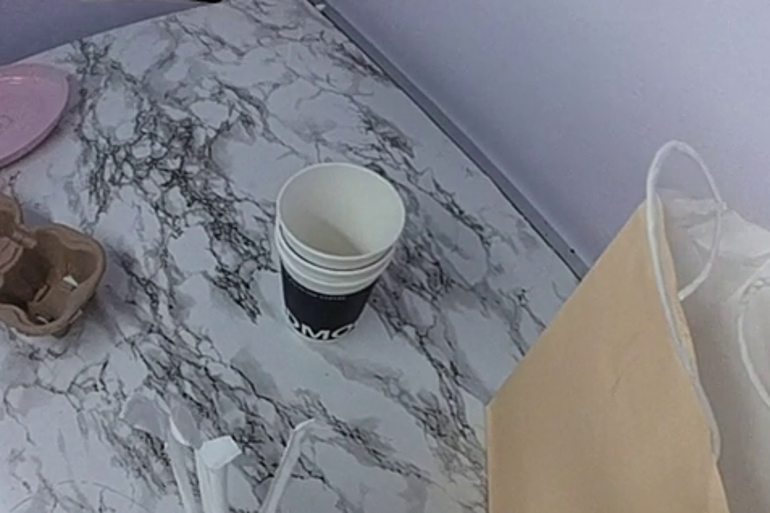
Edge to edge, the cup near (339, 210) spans 3 inches.
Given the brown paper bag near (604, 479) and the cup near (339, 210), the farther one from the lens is the cup.
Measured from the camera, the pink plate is 20 inches away.
